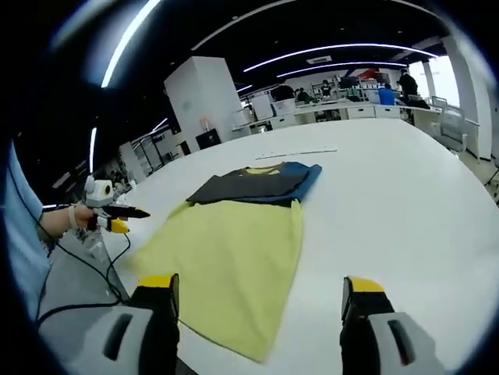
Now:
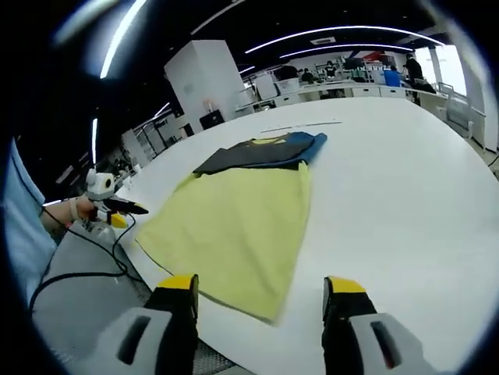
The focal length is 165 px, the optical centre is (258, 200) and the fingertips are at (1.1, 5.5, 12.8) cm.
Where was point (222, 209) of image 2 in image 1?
[214, 246]
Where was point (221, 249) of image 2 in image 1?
[211, 287]
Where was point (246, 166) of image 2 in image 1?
[239, 199]
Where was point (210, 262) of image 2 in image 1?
[201, 297]
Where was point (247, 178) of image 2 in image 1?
[239, 212]
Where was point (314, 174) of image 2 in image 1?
[307, 212]
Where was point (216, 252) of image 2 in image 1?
[206, 290]
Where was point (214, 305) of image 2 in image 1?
[203, 341]
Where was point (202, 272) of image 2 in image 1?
[192, 306]
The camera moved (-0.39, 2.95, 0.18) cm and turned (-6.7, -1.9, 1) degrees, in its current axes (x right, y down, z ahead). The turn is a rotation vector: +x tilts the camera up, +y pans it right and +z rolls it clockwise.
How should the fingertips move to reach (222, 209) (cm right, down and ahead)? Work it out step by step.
Match in image 1: (214, 246)
Lens distortion: too large to triangulate
Estimated depth ≈ 25.8 cm
Right of the camera = (x − centre x) × depth / focal length = (222 − 258) × 25.8 / 165 = -5.6 cm
Down from the camera = (y − centre y) × depth / focal length = (209 − 200) × 25.8 / 165 = 1.4 cm
Offset = (right, down, depth) − fingertips = (-5.6, 1.4, 25.8) − (1.1, 5.5, 12.8) = (-6.7, -4.1, 13.0) cm
Between the fingers? no
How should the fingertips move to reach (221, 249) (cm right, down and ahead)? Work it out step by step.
Match in image 1: (211, 287)
Lens distortion: too large to triangulate
Estimated depth ≈ 19.4 cm
Right of the camera ≈ -4.6 cm
Down from the camera ≈ 6.0 cm
Offset = (right, down, depth) − fingertips = (-4.6, 6.0, 19.4) − (1.1, 5.5, 12.8) = (-5.7, 0.5, 6.6) cm
Between the fingers? no
